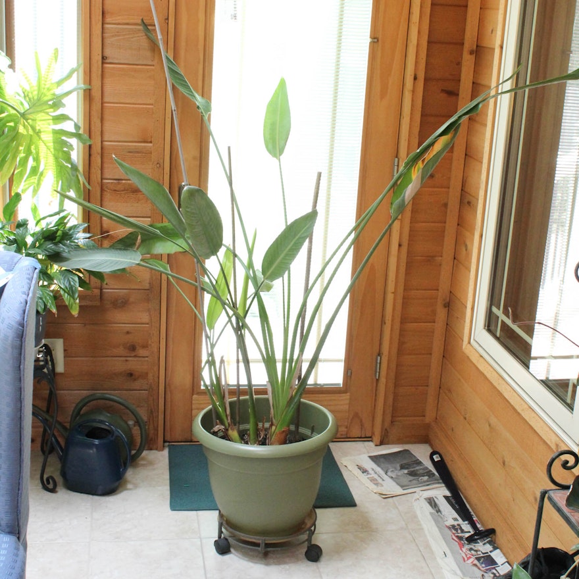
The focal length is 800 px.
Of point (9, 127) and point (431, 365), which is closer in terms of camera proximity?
point (9, 127)

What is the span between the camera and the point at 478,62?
268cm

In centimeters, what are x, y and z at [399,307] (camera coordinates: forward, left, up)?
(289, -40, -7)

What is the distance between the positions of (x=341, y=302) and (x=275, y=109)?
612mm

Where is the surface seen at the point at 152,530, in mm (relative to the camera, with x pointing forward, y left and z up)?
(2449, 419, -741)

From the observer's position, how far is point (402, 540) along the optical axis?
8.15 feet

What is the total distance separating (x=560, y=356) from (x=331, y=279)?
624 millimetres

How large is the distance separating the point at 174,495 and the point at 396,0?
1.79 m

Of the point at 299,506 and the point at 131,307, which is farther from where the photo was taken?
the point at 131,307

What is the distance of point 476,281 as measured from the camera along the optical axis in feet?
8.38

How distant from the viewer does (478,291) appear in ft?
8.27

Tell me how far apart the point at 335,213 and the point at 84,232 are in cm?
86

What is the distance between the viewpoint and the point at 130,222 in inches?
80.8

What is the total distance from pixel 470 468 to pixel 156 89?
163cm

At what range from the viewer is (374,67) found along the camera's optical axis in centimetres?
268

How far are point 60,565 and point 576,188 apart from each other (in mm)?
1721

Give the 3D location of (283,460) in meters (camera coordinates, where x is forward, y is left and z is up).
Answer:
(2.21, 0.02, -0.48)

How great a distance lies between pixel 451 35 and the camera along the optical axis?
2.69 metres

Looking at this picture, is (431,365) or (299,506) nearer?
(299,506)

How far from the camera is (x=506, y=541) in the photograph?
7.78ft

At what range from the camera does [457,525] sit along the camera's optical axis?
2547mm
